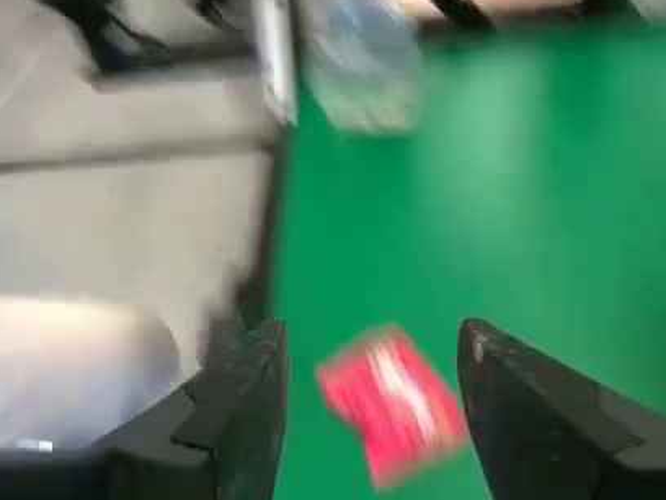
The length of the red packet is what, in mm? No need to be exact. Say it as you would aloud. ninety-five millimetres
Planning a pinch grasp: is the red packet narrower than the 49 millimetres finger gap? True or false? false
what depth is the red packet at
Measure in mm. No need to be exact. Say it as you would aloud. three hundred fifty-five millimetres
